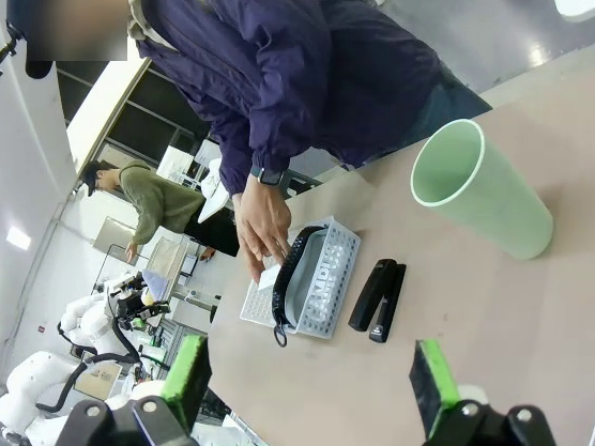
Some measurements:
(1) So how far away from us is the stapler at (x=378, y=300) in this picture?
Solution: 20.6 inches
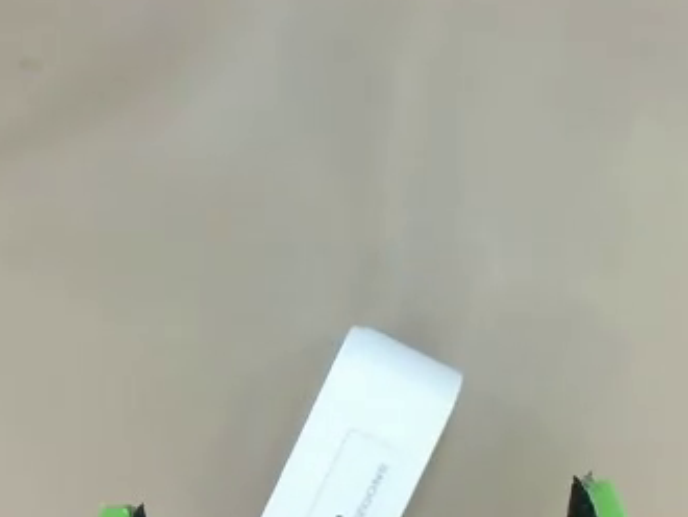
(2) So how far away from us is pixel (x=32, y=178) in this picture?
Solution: 14.7 inches
